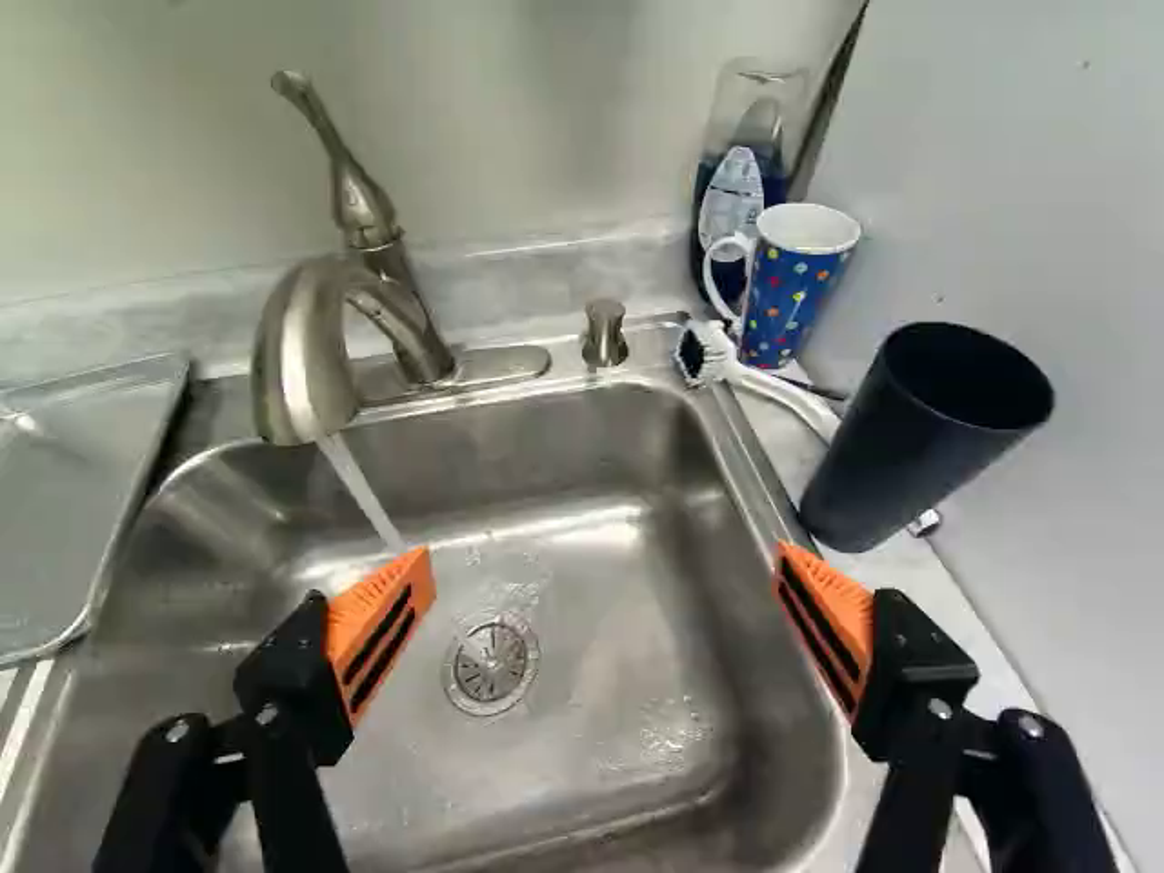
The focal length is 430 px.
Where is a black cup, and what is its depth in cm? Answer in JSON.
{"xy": [919, 428], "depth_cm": 23.5}
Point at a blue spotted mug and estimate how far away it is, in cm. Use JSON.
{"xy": [793, 288], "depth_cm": 39.2}
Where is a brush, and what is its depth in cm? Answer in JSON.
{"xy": [697, 350], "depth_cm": 44.0}
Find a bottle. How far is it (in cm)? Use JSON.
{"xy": [750, 137], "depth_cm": 39.2}
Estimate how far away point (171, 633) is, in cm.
37.9
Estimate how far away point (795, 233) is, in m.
0.397
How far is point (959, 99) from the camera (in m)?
0.279
